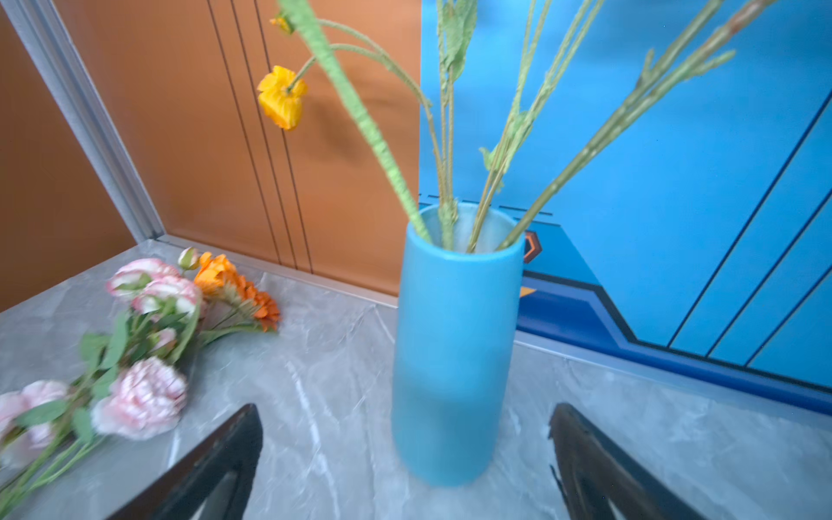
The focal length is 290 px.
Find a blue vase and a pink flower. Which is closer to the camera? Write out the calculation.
Blue vase: pixel (460, 291), depth ≈ 15.8 cm
Pink flower: pixel (140, 412), depth ≈ 27.0 cm
Compare the depths: 15.8 < 27.0
Answer: blue vase
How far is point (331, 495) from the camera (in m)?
0.252
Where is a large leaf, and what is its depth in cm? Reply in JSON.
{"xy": [117, 345], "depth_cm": 29.4}
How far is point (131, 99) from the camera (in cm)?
48.9
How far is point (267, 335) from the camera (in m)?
0.394
